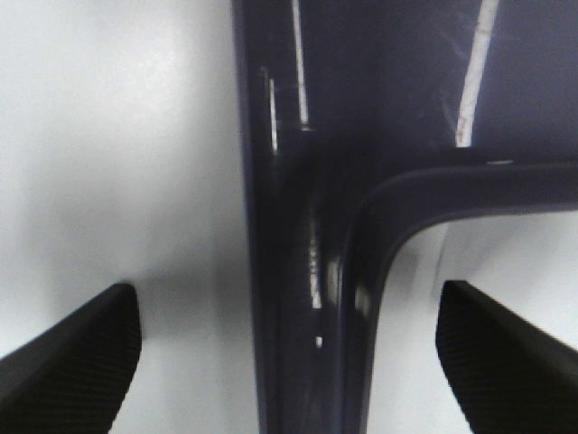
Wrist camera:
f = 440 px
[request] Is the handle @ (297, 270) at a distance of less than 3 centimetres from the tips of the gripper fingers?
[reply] Yes
